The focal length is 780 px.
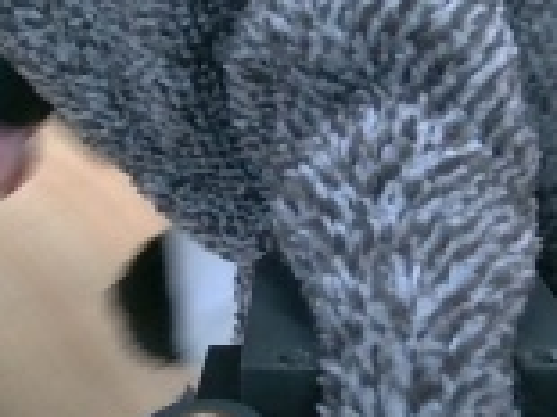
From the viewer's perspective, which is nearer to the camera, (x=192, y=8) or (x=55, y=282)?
(x=192, y=8)

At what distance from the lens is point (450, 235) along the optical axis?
77 mm

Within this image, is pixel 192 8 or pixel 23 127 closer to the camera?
pixel 192 8

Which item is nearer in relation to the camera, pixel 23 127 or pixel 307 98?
pixel 307 98

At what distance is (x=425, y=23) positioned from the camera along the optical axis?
0.080 metres

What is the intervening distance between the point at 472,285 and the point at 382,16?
2.9 cm

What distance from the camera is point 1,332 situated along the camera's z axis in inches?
12.29

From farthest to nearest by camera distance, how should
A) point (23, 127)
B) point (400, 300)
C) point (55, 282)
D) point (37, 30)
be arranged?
point (55, 282), point (23, 127), point (37, 30), point (400, 300)

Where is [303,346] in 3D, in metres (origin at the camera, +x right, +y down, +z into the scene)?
(0.003, 0.014, 0.080)

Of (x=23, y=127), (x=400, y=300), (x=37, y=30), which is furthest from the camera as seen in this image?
(x=23, y=127)

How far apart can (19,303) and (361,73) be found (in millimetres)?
273

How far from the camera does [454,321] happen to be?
0.074 meters

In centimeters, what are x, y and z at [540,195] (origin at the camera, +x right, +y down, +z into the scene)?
(3.3, -0.2, 9.8)

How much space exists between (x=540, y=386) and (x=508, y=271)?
1.2cm

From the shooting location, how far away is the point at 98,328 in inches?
12.13

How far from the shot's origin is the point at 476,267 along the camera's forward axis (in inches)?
3.02

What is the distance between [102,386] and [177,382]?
0.093ft

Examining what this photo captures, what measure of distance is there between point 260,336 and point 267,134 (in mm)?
22

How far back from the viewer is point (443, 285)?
0.075 metres

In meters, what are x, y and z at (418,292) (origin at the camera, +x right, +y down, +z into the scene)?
(0.014, 0.008, 0.075)

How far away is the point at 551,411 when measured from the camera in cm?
7.4

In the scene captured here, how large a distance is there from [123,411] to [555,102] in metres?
0.221

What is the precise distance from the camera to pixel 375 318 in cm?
7.5
